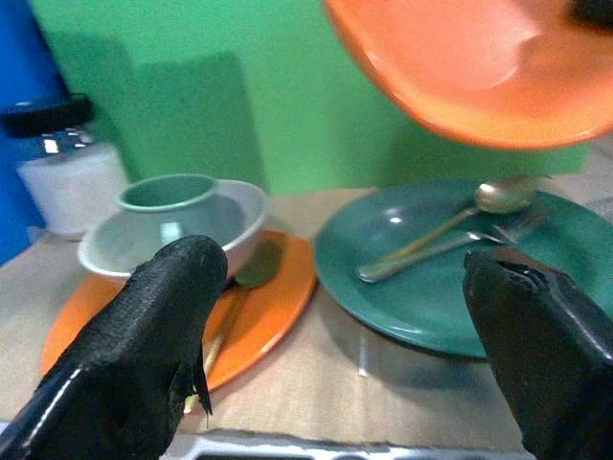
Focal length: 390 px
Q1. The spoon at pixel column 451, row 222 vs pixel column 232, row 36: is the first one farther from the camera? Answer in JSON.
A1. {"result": false}

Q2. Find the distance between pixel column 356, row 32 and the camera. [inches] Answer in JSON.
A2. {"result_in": 5.9}

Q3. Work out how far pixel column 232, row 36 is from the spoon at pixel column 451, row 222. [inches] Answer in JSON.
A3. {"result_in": 11.2}

